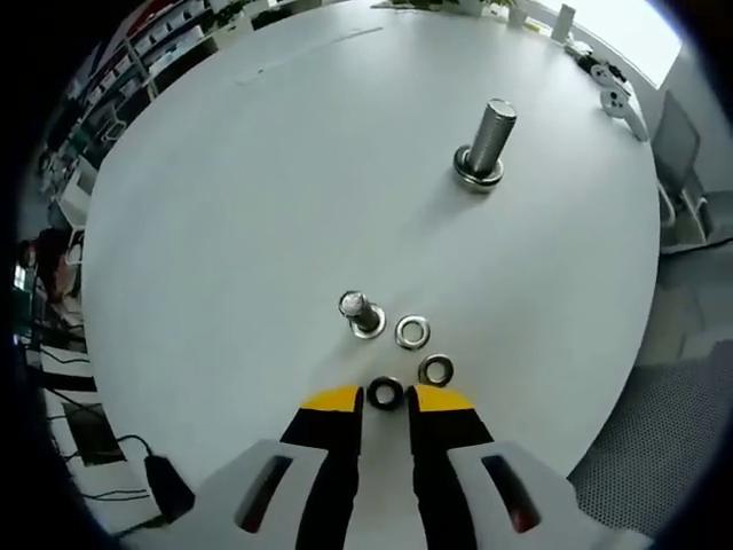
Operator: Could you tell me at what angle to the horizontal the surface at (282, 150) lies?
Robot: ~0 degrees
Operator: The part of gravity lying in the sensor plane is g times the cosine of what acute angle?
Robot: ~73 degrees
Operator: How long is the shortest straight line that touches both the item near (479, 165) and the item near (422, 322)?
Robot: ~0.088 m
